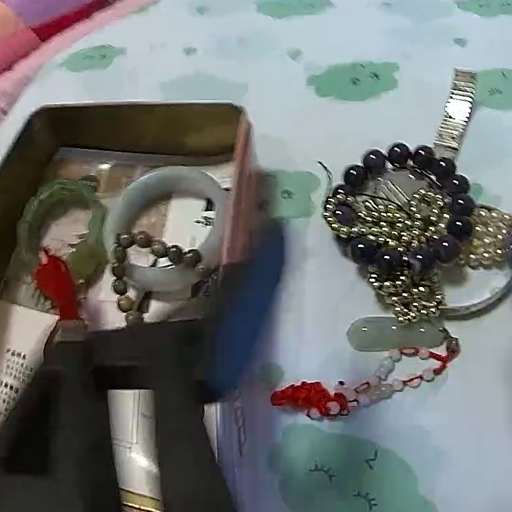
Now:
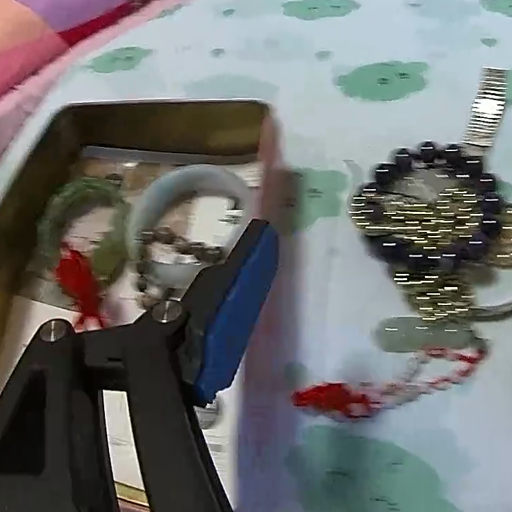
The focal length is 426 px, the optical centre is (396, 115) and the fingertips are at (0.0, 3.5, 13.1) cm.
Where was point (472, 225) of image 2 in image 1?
[443, 227]
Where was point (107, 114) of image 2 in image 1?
[83, 116]
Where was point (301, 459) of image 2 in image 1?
[282, 456]
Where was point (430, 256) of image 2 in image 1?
[404, 257]
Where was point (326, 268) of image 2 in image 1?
[300, 268]
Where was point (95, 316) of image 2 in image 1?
[75, 319]
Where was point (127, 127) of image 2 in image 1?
[102, 128]
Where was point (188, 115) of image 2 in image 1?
[162, 117]
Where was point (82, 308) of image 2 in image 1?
[61, 311]
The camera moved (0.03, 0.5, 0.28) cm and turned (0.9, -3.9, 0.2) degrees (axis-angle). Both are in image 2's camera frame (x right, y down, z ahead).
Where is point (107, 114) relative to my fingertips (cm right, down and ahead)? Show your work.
Match in image 1: (83, 116)
Lens distortion: too large to triangulate
Estimated depth ≈ 21.2 cm
Right of the camera ≈ -17.3 cm
Down from the camera ≈ 0.0 cm
Offset = (right, down, depth) − fingertips = (-17.3, 0.0, 21.2) − (0.0, 3.5, 13.1) = (-17.3, -3.5, 8.1) cm
Is that point where the fingertips would close? no
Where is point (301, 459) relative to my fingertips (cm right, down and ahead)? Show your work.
Match in image 1: (282, 456)
Lens distortion: too large to triangulate
Estimated depth ≈ 12.1 cm
Right of the camera ≈ -3.6 cm
Down from the camera ≈ 13.3 cm
Offset = (right, down, depth) − fingertips = (-3.6, 13.3, 12.1) − (0.0, 3.5, 13.1) = (-3.6, 9.8, -1.0) cm
Is that point where the fingertips would close? no
